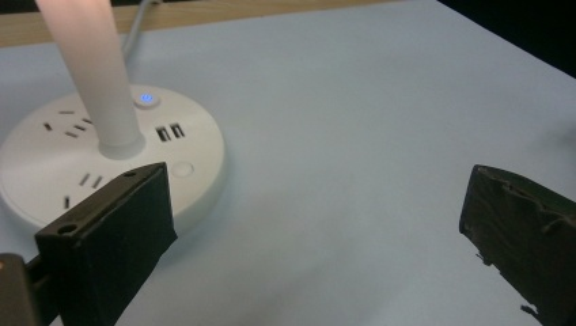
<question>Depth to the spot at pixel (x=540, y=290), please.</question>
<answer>The camera is 64 mm from the spot at pixel (x=540, y=290).</answer>
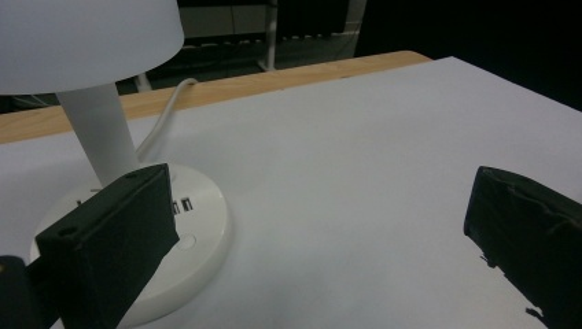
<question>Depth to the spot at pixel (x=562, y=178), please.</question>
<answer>The camera is 322 mm from the spot at pixel (x=562, y=178).</answer>
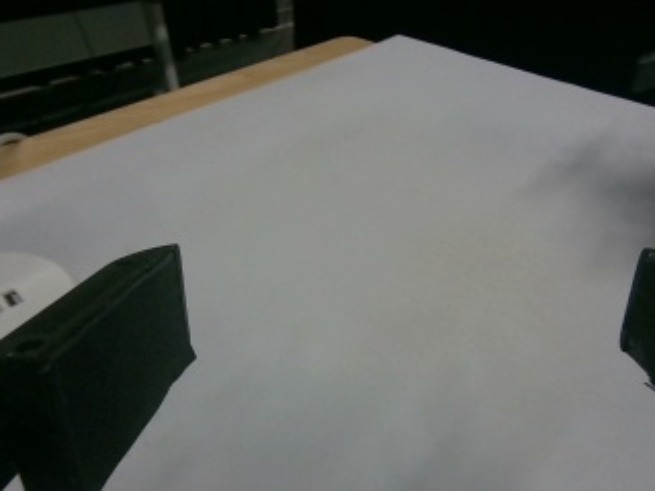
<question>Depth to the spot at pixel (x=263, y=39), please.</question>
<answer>The camera is 2249 mm from the spot at pixel (x=263, y=39).</answer>
